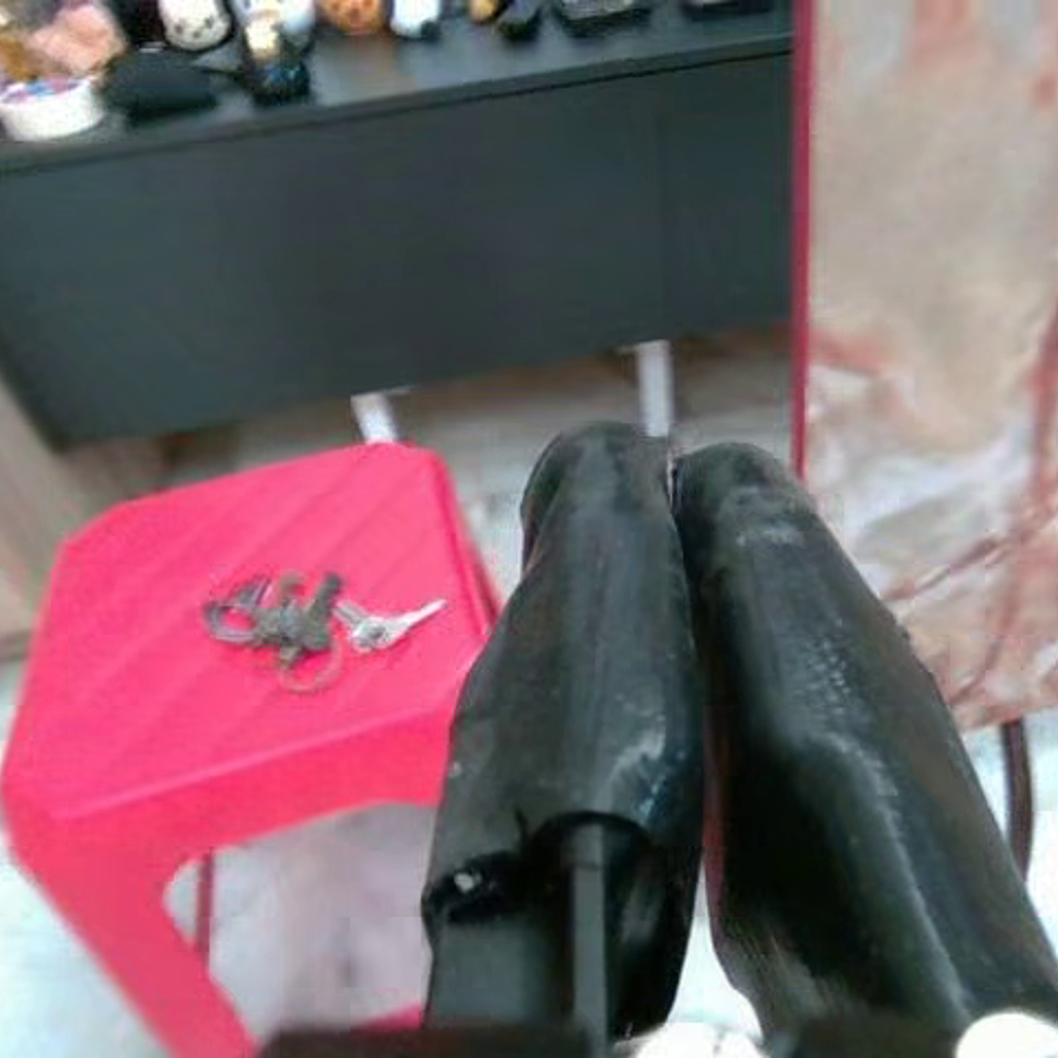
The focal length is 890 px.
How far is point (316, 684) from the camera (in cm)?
50.1
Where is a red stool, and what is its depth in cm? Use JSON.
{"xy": [159, 750], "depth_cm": 47.9}
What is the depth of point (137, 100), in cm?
94.8
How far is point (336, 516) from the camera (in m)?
0.641
